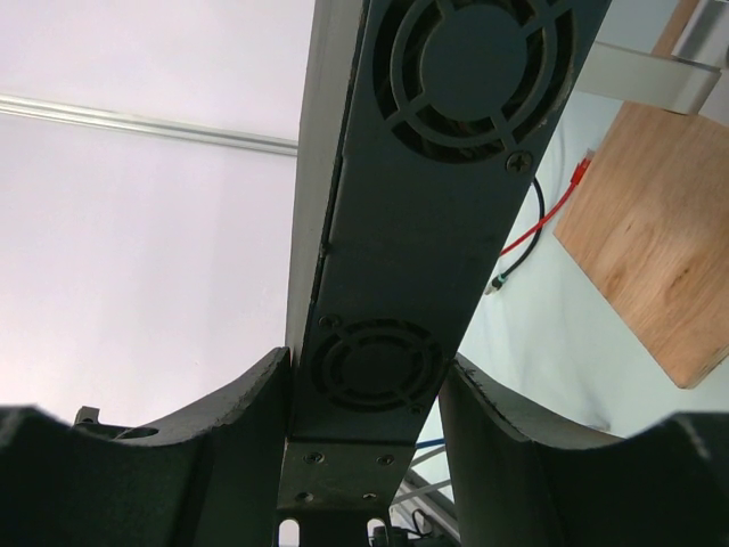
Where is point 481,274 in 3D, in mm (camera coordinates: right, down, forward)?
(27, -1, 107)

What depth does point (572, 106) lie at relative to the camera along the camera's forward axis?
51.1 centimetres

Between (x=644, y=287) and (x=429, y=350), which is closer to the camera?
(x=429, y=350)

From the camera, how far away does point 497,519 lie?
2.83 inches

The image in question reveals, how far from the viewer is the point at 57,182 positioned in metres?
0.889

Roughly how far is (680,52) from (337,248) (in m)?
0.342

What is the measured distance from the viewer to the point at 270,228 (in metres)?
1.001

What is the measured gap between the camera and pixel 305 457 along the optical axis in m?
0.145

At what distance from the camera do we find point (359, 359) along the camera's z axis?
12.1cm

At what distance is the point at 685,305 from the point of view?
1.121ft

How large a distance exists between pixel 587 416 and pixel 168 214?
863 millimetres

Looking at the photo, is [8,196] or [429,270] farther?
[8,196]

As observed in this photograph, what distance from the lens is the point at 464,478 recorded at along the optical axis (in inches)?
3.83

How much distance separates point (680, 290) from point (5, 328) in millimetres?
1056

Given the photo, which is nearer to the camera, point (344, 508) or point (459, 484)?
point (459, 484)

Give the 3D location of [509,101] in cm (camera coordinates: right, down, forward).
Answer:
(2.7, -3.3, 8.5)

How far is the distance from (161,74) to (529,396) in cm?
89.0

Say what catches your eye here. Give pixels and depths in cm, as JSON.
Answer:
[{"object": "fan-grille side panel", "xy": [422, 205], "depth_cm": 9.5}]
